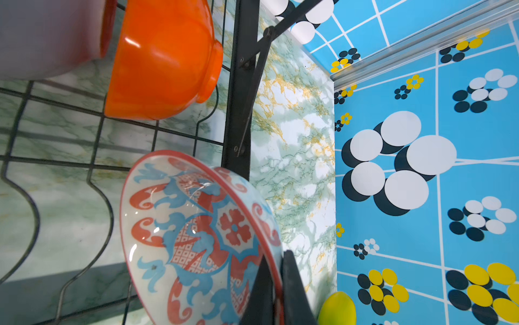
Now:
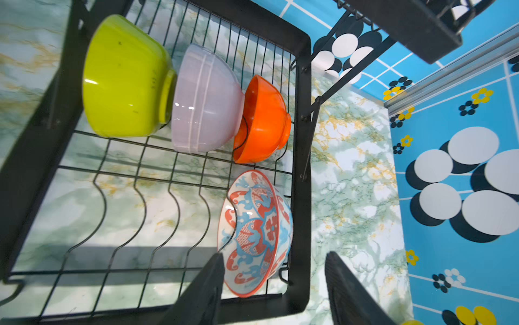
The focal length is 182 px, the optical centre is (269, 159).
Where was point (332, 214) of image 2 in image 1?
[272, 196]
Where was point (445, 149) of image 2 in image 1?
[378, 130]
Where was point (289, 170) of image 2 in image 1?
[220, 139]
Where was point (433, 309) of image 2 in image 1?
[351, 274]
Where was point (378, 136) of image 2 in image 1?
[323, 109]
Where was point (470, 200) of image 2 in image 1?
[391, 179]
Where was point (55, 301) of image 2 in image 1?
out of view
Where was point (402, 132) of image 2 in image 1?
[343, 109]
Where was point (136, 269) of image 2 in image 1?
out of view
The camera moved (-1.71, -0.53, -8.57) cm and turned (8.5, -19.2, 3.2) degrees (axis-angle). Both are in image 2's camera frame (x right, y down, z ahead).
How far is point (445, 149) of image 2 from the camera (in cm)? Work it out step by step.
Same point in image 1: (378, 130)
Lens distortion: small
Corrected for the turn = (378, 130) rotated by (-8.5, 19.2, -3.2) degrees = (481, 143)
Shift in x = 481 - 445 = 36 px
Pixels from centre = 481 - 269 = 212 px
Depth = (focal length * move right - pixels from centre * move ahead) / shift = (182 * (-1.71) - 212 * (-8.57)) / 36 = (-311.22 - (-1816.84)) / 36 = 1505.62 / 36 = 41.8 cm
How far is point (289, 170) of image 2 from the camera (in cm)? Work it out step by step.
Same point in image 1: (220, 139)
Lens distortion: small
Corrected for the turn = (220, 139) rotated by (-8.5, 19.2, -3.2) degrees = (282, 168)
Shift in x = 282 - 289 = -7 px, too small to triangulate
Depth ~ 32.7 cm
